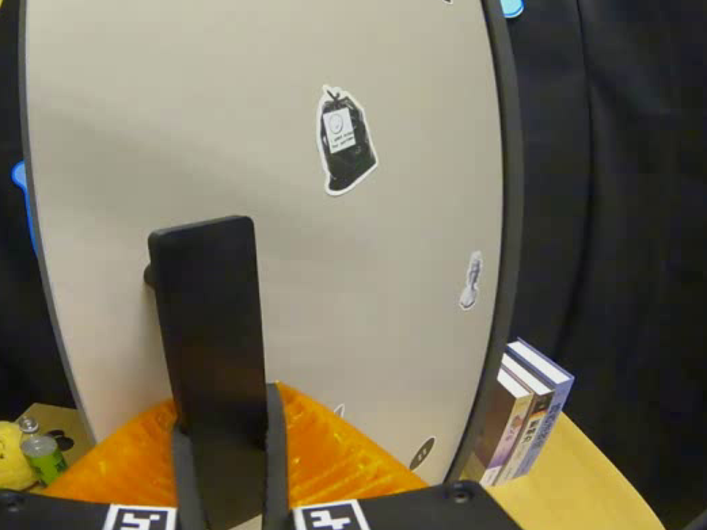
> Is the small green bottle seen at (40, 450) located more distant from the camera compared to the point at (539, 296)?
No.
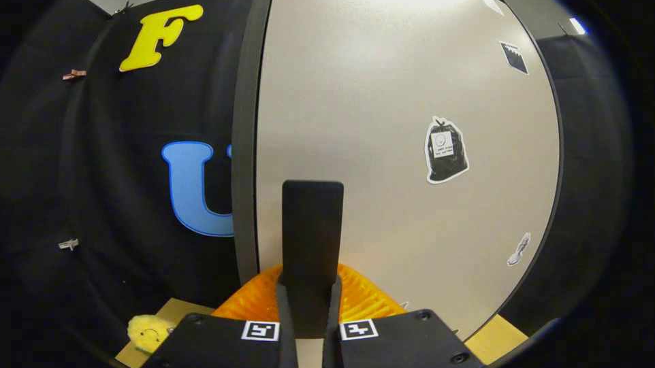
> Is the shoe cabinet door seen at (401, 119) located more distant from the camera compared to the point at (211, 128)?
No.
